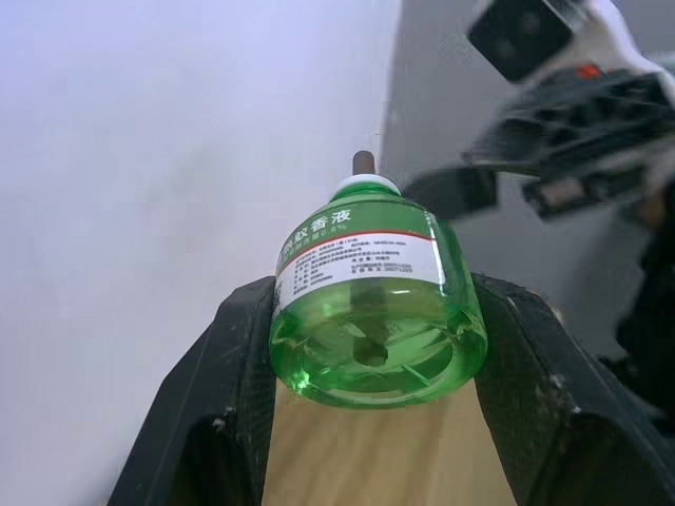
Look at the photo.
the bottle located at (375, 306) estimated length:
0.056 m
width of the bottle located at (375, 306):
0.038 m
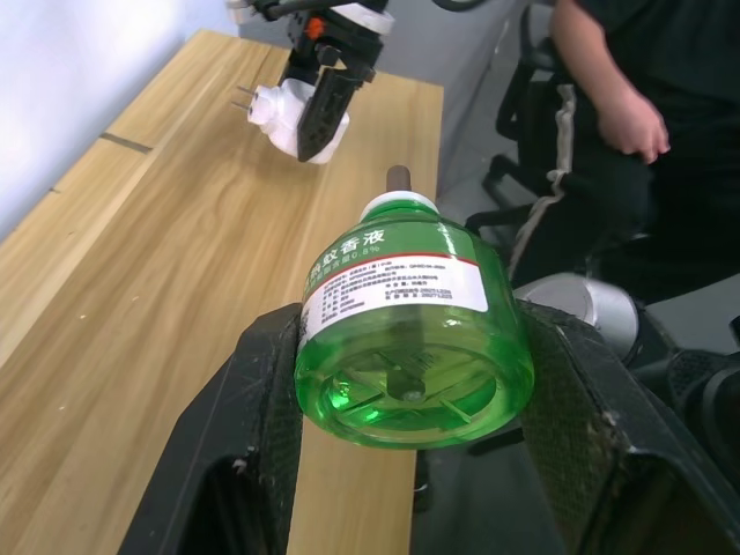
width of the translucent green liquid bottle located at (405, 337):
0.048 m
